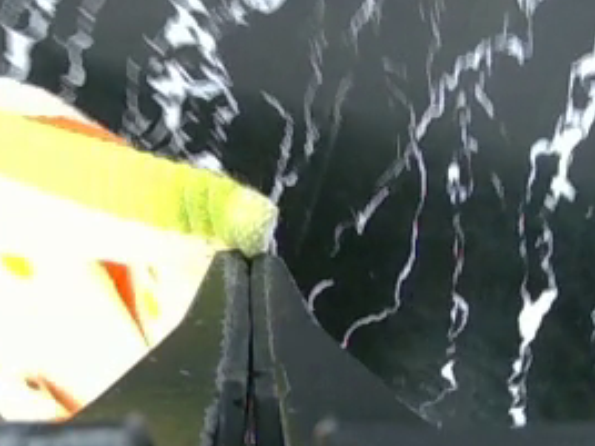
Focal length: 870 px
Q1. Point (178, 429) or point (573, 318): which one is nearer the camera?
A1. Point (178, 429).

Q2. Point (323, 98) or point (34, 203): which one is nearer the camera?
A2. Point (34, 203).

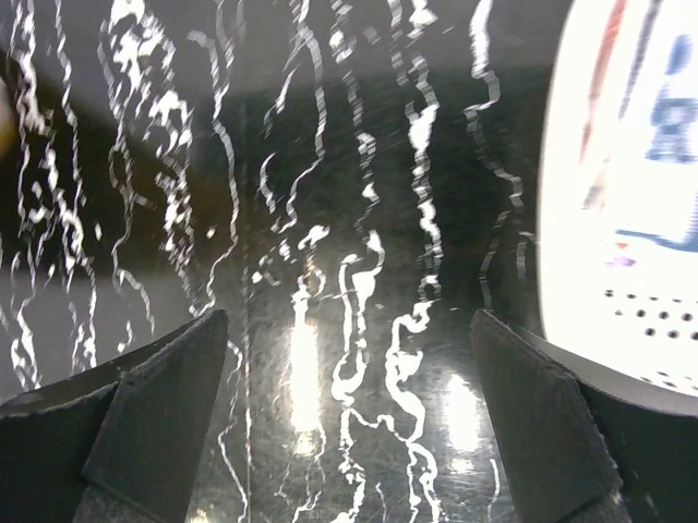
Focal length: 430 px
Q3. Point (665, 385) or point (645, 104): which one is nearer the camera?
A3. Point (645, 104).

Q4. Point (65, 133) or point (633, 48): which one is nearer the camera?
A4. Point (633, 48).

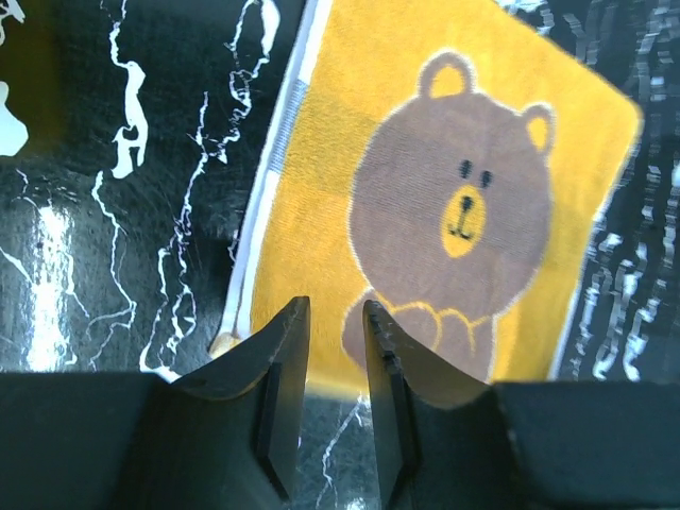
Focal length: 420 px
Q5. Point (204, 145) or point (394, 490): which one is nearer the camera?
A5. Point (394, 490).

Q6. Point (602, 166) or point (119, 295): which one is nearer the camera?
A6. Point (119, 295).

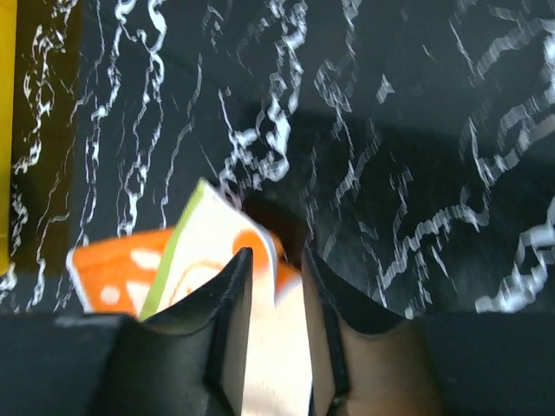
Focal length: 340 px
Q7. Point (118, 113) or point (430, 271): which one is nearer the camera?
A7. Point (430, 271).

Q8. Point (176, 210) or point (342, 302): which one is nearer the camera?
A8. Point (342, 302).

